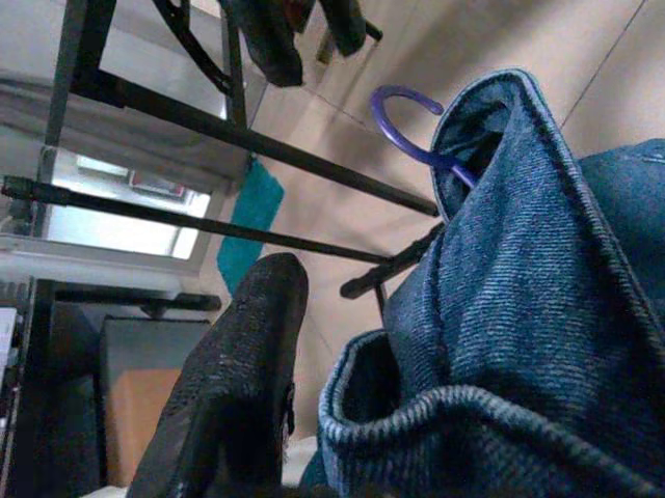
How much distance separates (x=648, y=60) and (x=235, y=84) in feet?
2.081

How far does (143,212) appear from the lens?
647mm

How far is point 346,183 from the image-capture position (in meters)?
0.737

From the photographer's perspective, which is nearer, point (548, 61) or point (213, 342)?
point (213, 342)

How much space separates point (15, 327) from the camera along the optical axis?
1.146 m

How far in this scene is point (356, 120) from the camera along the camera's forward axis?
109.6cm

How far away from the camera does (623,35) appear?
671mm

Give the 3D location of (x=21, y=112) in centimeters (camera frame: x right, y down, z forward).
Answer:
(-88.0, -38.1, 117.5)

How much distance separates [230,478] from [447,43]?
1.019 metres

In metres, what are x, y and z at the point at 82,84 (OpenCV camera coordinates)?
(-0.288, -0.187, 0.477)

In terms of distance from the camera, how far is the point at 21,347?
3.618 feet

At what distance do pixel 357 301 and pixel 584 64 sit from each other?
646 millimetres

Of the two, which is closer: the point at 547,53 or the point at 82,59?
the point at 82,59

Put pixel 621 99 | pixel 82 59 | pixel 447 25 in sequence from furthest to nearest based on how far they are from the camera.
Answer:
pixel 447 25 → pixel 621 99 → pixel 82 59

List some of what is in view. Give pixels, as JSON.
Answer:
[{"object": "purple hanger", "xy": [391, 130]}]

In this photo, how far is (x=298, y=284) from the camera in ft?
0.283

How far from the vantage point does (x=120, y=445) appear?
104.8 centimetres
